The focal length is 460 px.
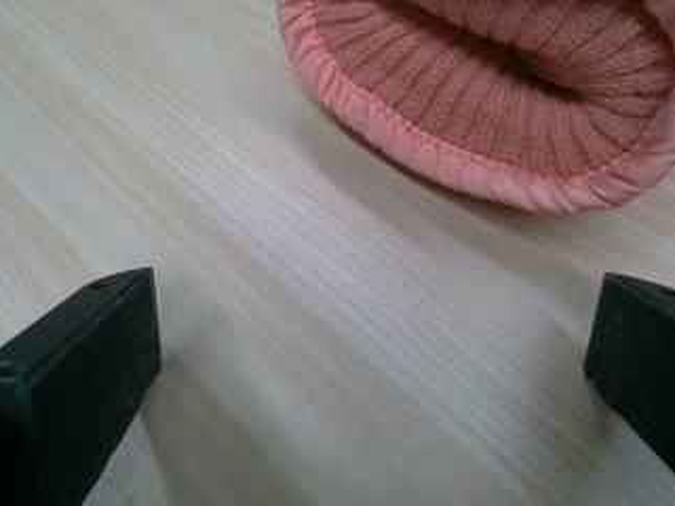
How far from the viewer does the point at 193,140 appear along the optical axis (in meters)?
0.13

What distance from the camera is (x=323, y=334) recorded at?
102 mm

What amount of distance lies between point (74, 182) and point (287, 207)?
0.06 m

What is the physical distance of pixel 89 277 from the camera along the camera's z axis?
4.18 inches

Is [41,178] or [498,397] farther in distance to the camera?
[41,178]

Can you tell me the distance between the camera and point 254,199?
11.7 cm

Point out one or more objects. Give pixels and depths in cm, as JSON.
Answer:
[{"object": "pink glove", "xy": [513, 95], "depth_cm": 10.0}]

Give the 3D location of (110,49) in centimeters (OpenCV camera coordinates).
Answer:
(-7.2, -6.4, 14.2)

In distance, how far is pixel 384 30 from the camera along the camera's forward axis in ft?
0.34

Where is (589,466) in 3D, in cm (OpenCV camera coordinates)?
(5.0, 4.2, 9.1)

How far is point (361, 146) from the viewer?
0.12 m

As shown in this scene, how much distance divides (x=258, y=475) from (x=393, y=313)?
0.04 meters

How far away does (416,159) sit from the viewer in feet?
0.37

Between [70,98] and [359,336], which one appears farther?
[70,98]

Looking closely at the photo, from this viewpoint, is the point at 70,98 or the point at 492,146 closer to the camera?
the point at 492,146

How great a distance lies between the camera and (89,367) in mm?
62

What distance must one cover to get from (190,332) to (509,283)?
0.243 ft
